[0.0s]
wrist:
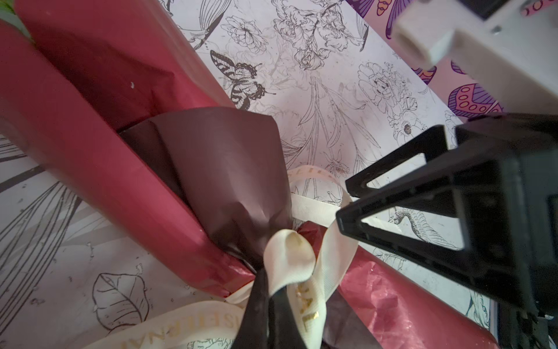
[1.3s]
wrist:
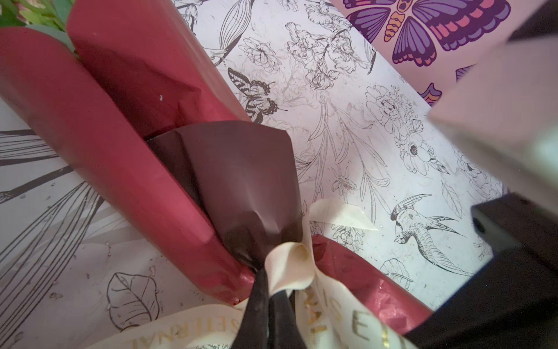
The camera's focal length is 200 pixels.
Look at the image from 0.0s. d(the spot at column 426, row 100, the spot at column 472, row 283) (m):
0.41
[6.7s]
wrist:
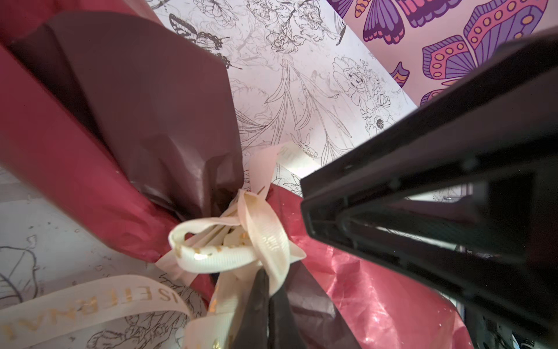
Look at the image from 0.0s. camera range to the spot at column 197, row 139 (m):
0.10
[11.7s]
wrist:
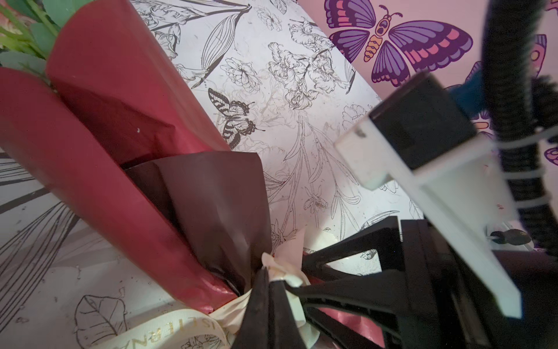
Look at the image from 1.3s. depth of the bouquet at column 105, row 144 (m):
0.10
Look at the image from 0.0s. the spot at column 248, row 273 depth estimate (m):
0.12
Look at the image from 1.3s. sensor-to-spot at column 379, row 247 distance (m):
0.23
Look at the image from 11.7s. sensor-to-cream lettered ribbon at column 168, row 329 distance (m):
0.14
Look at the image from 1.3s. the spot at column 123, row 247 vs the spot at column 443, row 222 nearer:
spot at column 123, row 247
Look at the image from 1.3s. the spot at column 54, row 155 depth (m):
0.15
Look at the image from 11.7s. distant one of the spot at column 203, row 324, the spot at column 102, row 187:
spot at column 203, row 324
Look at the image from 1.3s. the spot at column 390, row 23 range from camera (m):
0.45
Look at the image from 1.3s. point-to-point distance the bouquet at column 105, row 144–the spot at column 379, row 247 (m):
0.27
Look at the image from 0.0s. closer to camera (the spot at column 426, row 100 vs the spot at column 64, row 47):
spot at column 64, row 47
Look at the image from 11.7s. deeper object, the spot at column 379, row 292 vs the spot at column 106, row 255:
spot at column 106, row 255
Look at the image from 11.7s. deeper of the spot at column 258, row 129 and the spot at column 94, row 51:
spot at column 258, row 129
